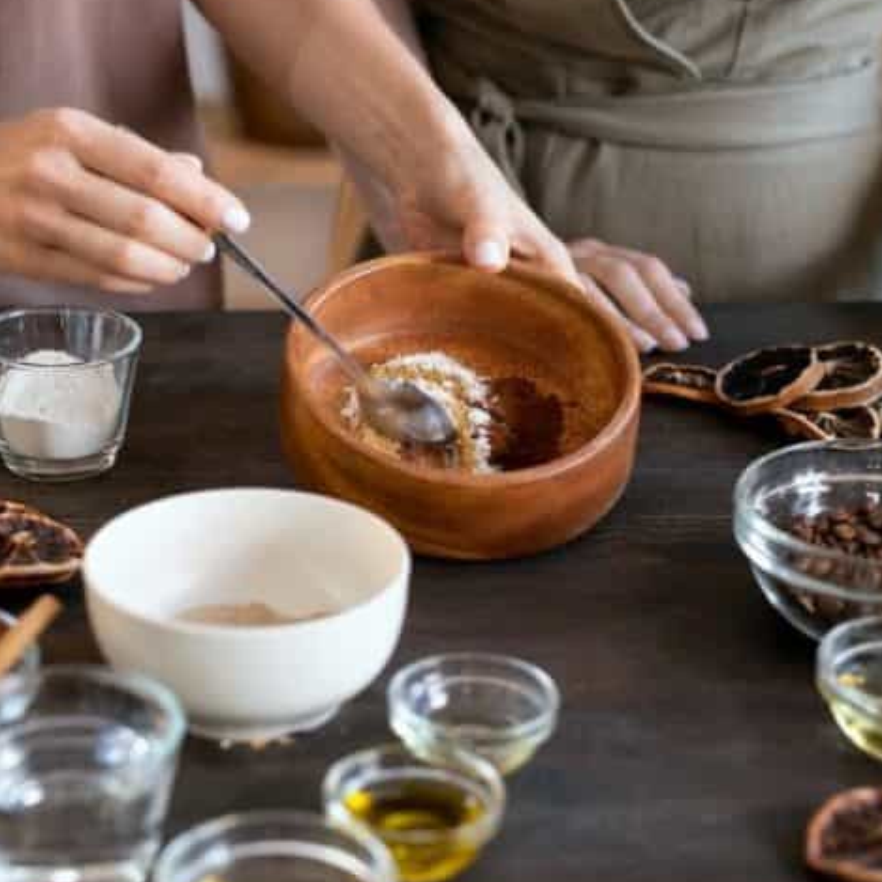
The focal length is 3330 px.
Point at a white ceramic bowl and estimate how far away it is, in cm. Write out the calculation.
Position in the image: (234, 574)
Edge pixels: (89, 589), (403, 617)
Apparent size = √((403 − 89)² + (617 − 589)²) = 315 px
Physical size ≈ 13.0 cm
Distance from the camera = focal length × physical size / apparent size = 3330 × 13.0 / 315 = 137.4 cm
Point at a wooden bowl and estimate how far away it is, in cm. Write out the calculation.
Position in the image: (495, 350)
Edge pixels: (286, 346), (632, 452)
Apparent size = √((632 − 286)² + (452 − 346)²) = 362 px
Physical size ≈ 16.6 cm
Distance from the camera = focal length × physical size / apparent size = 3330 × 16.6 / 362 = 152.7 cm
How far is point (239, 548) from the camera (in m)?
1.406
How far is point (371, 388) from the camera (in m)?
1.520
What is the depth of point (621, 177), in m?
1.958
